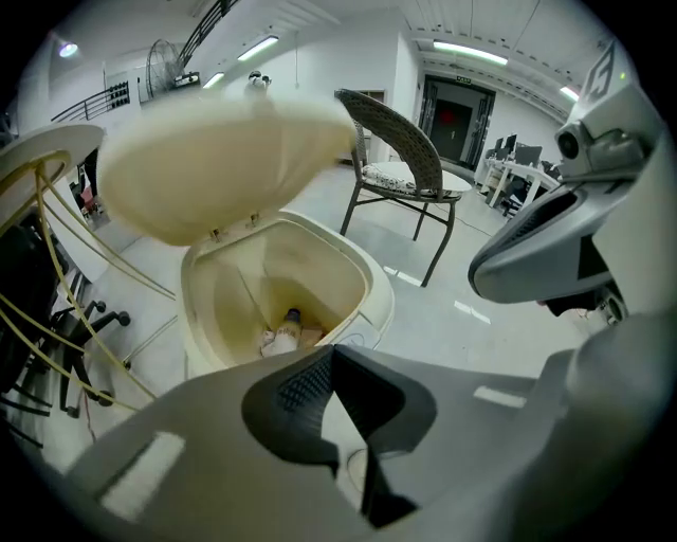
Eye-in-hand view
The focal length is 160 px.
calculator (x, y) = not visible
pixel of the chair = (x=407, y=160)
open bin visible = yes
